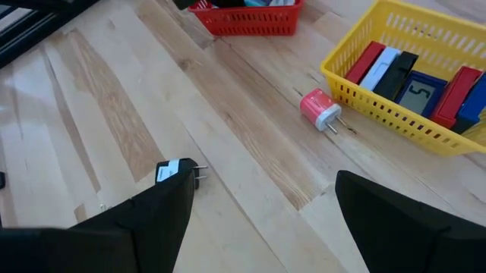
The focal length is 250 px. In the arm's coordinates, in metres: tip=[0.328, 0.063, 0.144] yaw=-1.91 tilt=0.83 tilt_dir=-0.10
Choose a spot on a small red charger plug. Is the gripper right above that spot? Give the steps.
Small red charger plug: pixel (321, 110)
Going straight down, the gripper lands at: (294, 220)
Error right in the picture ≈ 0.039 m
Error up in the picture ≈ 0.105 m
Picture right, in the arm's axes = (cos(yaw), sin(yaw)) = (cos(-1.91), sin(-1.91)) = (-0.333, -0.943)
Picture up, in the arm's axes = (-sin(yaw), cos(yaw)) = (0.943, -0.333)
Move = error right * picture right + error up * picture up = 0.039 * (-0.333, -0.943) + 0.105 * (0.943, -0.333) = (0.086, -0.072) m
New position = tip + move = (0.328, 0.063) + (0.086, -0.072) = (0.414, -0.009) m
Distance to move = sqrt(0.086^2 + (-0.072)^2) = 0.112 m
Lined up (within 0.02 m)? 0.112 >= 0.02, so no
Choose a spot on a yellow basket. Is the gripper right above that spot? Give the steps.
Yellow basket: pixel (446, 39)
Going straight down, the gripper lands at: (294, 220)
Error right in the picture ≈ 0.166 m
Error up in the picture ≈ 0.163 m
Picture right, in the arm's axes = (cos(yaw), sin(yaw)) = (cos(-1.91), sin(-1.91)) = (-0.333, -0.943)
Picture up, in the arm's axes = (-sin(yaw), cos(yaw)) = (0.943, -0.333)
Move = error right * picture right + error up * picture up = 0.166 * (-0.333, -0.943) + 0.163 * (0.943, -0.333) = (0.098, -0.211) m
New position = tip + move = (0.328, 0.063) + (0.098, -0.211) = (0.426, -0.148) m
Distance to move = sqrt(0.098^2 + (-0.211)^2) = 0.233 m
Lined up (within 0.02 m)? 0.233 >= 0.02, so no
